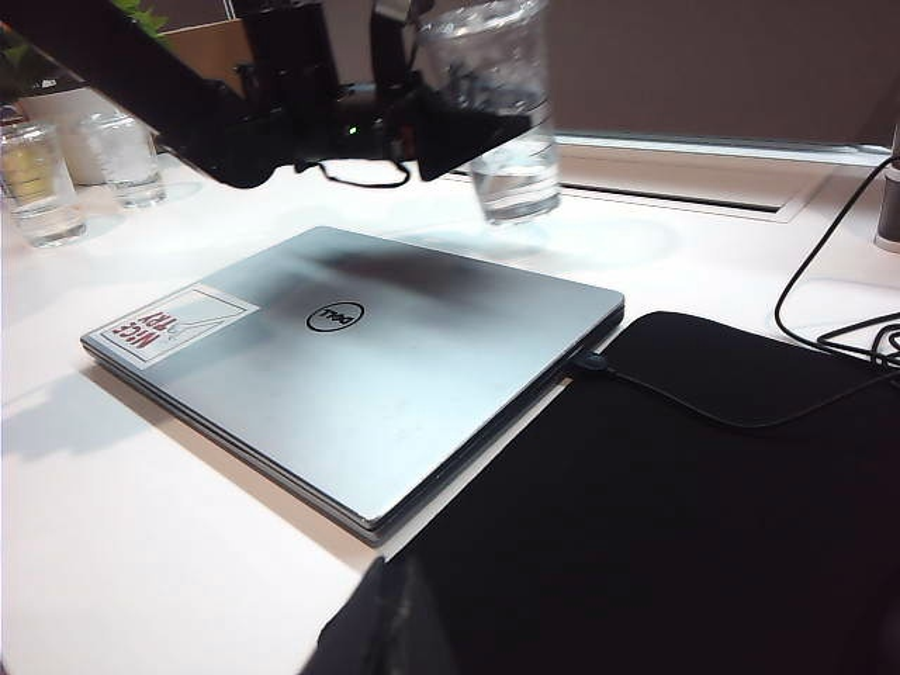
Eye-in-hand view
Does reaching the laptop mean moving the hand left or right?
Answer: The answer is left.
